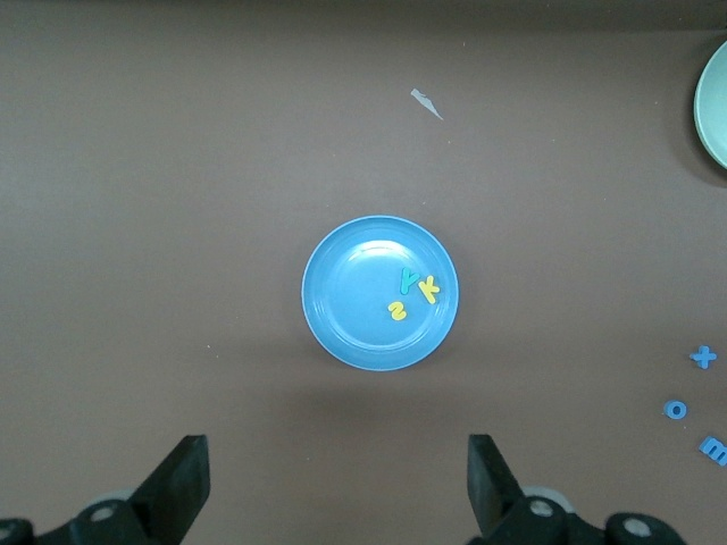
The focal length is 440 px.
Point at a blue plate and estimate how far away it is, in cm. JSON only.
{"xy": [379, 294], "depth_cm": 57.4}
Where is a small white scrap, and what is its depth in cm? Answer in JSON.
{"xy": [417, 95], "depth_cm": 56.9}
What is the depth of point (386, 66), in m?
0.568
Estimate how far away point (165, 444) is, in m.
0.596
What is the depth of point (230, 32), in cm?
56.9
